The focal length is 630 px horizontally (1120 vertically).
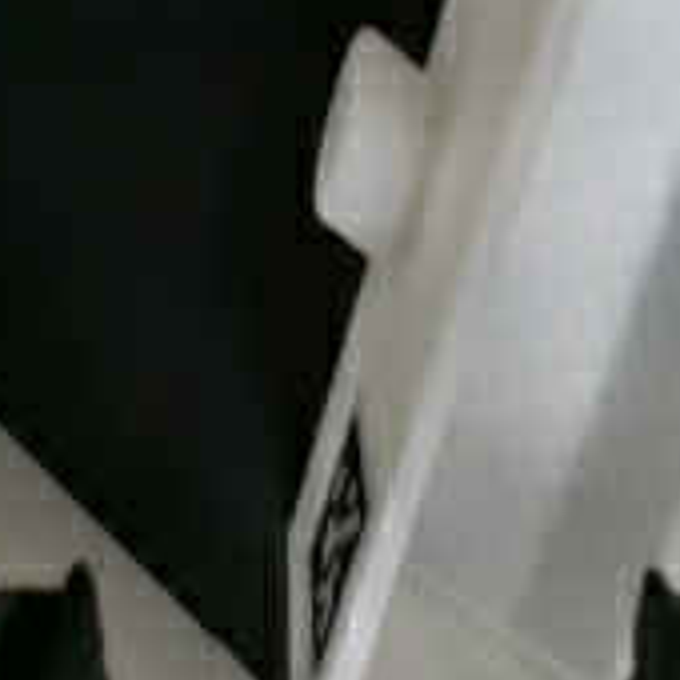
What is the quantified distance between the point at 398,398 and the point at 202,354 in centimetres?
4.9

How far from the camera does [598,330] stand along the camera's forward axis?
135 millimetres

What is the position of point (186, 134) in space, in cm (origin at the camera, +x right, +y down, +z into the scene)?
(-2.9, -2.2, 11.9)

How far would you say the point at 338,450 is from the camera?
0.396ft

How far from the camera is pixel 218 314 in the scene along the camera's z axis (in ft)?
0.419

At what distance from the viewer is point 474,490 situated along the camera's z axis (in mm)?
141

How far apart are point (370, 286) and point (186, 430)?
0.139 feet

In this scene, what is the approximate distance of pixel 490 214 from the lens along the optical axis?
0.273ft

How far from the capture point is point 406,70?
9.6 cm

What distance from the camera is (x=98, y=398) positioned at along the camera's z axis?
0.129m

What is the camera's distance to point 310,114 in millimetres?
120

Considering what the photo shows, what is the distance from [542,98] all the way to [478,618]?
8.7cm

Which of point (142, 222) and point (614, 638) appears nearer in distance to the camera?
point (142, 222)

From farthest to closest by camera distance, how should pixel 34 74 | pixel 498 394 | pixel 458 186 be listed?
pixel 498 394 > pixel 34 74 > pixel 458 186

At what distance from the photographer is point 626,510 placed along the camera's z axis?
0.478ft

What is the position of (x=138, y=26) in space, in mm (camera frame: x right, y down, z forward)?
(-37, -32, 114)

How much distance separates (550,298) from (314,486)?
0.177ft

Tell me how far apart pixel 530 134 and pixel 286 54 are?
0.053 m

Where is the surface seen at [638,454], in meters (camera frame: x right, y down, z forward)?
(0.066, 0.014, 0.143)

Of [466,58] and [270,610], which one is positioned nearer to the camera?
[466,58]

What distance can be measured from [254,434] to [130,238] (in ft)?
0.111

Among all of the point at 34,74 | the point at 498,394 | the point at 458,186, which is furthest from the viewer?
the point at 498,394

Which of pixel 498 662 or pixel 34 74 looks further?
pixel 498 662
